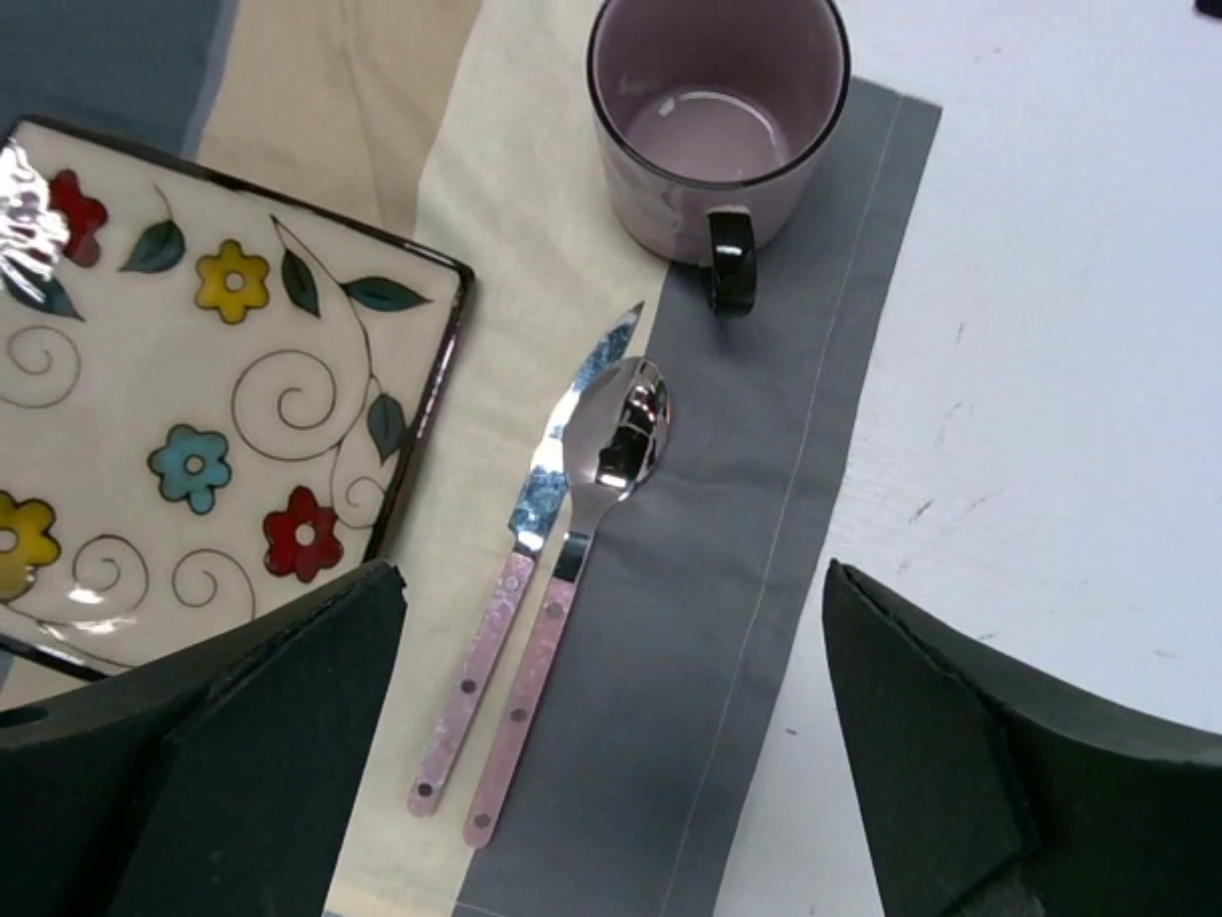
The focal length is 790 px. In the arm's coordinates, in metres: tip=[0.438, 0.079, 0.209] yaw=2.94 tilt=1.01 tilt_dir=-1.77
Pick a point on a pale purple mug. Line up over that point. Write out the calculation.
Pale purple mug: pixel (716, 95)
Where the gripper would land: (631, 586)
Offset right in the picture ≈ 0.035 m
Offset up in the picture ≈ 0.210 m
Picture right, in the arm's axes = (cos(yaw), sin(yaw)) = (cos(2.94), sin(2.94)) = (-0.980, 0.200)
Picture up, in the arm's axes = (-sin(yaw), cos(yaw)) = (-0.200, -0.980)
Move = offset right × picture right + offset up × picture up = 0.035 × (-0.980, 0.200) + 0.210 × (-0.200, -0.980) = (-0.076, -0.199) m
Goal = tip + move = (0.438, 0.079) + (-0.076, -0.199) = (0.362, -0.120) m
Distance to move = √((-0.076)² + (-0.199)²) = 0.213 m
Lined up to begin with (within 0.02 m)? 0.213 ≥ 0.02, so no
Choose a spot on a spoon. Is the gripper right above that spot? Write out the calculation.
Spoon: pixel (618, 427)
Where the gripper would land: (631, 586)
Offset right in the picture ≈ -0.006 m
Offset up in the picture ≈ 0.066 m
Picture right, in the arm's axes = (cos(yaw), sin(yaw)) = (cos(2.94), sin(2.94)) = (-0.980, 0.200)
Picture up, in the arm's axes = (-sin(yaw), cos(yaw)) = (-0.200, -0.980)
Move = offset right × picture right + offset up × picture up = -0.006 × (-0.980, 0.200) + 0.066 × (-0.200, -0.980) = (-0.007, -0.066) m
Goal = tip + move = (0.438, 0.079) + (-0.007, -0.066) = (0.431, 0.013) m
Distance to move = √((-0.007)² + (-0.066)²) = 0.066 m
Lined up (within 0.02 m)? 0.066 ≥ 0.02, so no
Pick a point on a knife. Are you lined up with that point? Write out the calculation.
Knife: pixel (543, 493)
Where the gripper would land: (631, 586)
Offset right in the picture ≈ -0.037 m
Offset up in the picture ≈ 0.038 m
Picture right, in the arm's axes = (cos(yaw), sin(yaw)) = (cos(2.94), sin(2.94)) = (-0.980, 0.200)
Picture up, in the arm's axes = (-sin(yaw), cos(yaw)) = (-0.200, -0.980)
Move = offset right × picture right + offset up × picture up = -0.037 × (-0.980, 0.200) + 0.038 × (-0.200, -0.980) = (0.029, -0.045) m
Goal = tip + move = (0.438, 0.079) + (0.029, -0.045) = (0.467, 0.034) m
Distance to move = √(0.029² + (-0.045)²) = 0.054 m
Lined up (within 0.02 m)? 0.054 ≥ 0.02, so no
